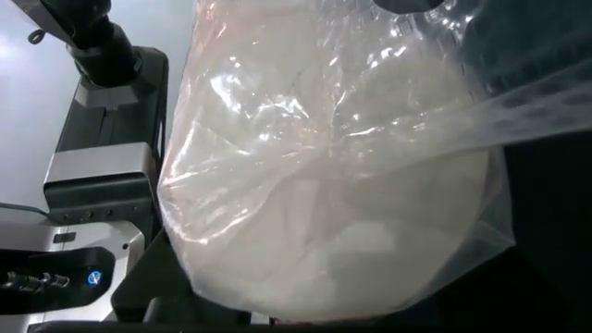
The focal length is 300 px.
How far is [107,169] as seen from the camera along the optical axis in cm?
41.7

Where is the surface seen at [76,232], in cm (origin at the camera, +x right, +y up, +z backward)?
(-28.6, -8.8, -39.1)

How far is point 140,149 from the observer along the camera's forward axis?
1.416 ft

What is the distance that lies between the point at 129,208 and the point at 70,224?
7.7 centimetres

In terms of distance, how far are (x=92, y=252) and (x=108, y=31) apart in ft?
1.007

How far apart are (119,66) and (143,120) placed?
3.58 inches

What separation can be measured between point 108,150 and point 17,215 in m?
0.130

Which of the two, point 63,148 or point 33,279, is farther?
point 63,148

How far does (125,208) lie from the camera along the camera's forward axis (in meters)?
0.417

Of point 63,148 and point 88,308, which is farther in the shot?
point 63,148

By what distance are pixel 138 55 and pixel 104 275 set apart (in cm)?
33.8

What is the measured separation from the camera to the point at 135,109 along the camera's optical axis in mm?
471

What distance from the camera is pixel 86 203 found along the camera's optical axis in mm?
419

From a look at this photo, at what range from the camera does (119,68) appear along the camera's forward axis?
464mm

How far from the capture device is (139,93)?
481 millimetres

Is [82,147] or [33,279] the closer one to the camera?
[33,279]

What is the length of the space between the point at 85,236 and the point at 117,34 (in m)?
0.290

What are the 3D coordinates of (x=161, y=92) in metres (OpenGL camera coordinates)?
(-0.224, 0.118, -0.501)

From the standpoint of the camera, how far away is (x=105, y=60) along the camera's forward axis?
44.7 centimetres

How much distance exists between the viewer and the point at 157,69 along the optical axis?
0.510m

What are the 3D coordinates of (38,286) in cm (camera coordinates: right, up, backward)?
(-31.1, -14.6, -36.4)
